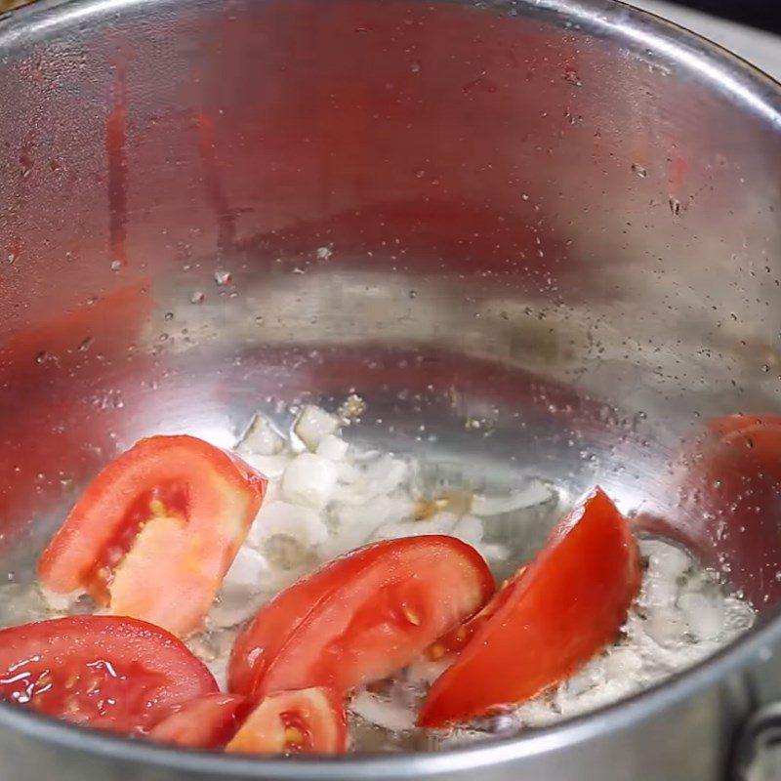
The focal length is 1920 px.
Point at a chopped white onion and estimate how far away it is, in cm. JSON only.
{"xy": [513, 500], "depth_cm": 45.0}
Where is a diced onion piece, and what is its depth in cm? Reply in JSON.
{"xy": [288, 524], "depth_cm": 43.7}
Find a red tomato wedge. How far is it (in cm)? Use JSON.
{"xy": [361, 615], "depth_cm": 38.4}
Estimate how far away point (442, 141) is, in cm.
43.8
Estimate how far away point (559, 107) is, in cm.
42.5
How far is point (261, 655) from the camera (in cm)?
38.8
